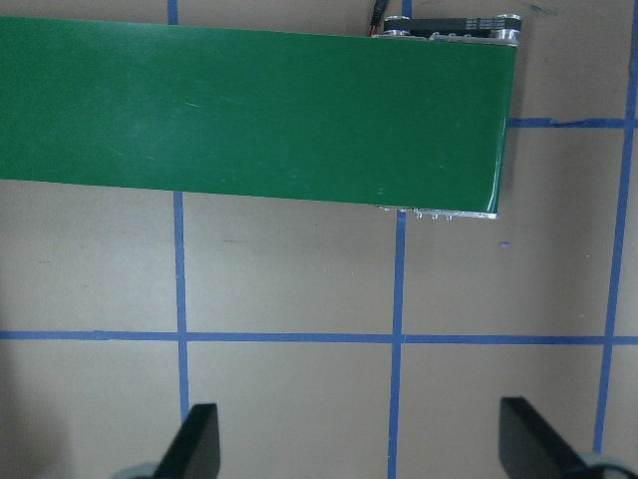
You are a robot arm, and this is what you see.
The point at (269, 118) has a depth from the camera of 0.428 m.
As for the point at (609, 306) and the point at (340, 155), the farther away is the point at (609, 306).
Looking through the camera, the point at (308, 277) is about 0.518 m away.
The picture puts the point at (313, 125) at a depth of 0.428 m.
